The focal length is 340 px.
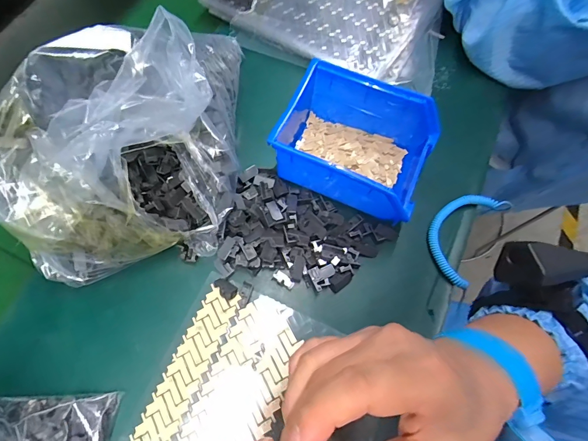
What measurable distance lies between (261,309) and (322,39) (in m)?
0.324

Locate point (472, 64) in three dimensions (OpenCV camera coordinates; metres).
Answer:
(0.214, -0.188, 0.428)

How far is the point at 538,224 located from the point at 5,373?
1.419 m

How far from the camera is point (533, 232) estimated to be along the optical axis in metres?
1.210

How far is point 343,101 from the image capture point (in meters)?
0.356

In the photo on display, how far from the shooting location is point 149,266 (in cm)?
31.7

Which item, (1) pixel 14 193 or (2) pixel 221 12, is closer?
(1) pixel 14 193

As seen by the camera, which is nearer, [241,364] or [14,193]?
[14,193]

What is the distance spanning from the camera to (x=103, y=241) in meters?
0.265

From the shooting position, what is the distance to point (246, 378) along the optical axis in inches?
11.12

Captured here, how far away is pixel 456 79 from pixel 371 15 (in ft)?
0.430

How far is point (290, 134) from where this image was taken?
1.192ft

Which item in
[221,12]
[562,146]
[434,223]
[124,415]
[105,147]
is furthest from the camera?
[562,146]

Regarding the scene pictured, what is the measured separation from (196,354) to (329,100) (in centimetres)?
28.0

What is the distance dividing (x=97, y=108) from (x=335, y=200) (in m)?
0.225

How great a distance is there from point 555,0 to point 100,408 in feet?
1.727

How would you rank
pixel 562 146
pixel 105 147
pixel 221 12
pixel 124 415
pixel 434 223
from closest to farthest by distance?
pixel 105 147
pixel 124 415
pixel 434 223
pixel 221 12
pixel 562 146

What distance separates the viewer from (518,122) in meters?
0.578

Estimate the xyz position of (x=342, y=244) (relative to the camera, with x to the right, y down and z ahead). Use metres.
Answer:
(0.044, 0.023, 0.321)

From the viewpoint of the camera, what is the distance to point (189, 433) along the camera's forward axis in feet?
0.878

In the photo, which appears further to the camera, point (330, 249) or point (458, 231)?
point (458, 231)

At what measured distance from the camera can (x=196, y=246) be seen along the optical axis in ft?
0.950

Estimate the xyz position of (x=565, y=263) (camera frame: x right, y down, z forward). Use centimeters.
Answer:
(19.1, 3.0, 25.7)
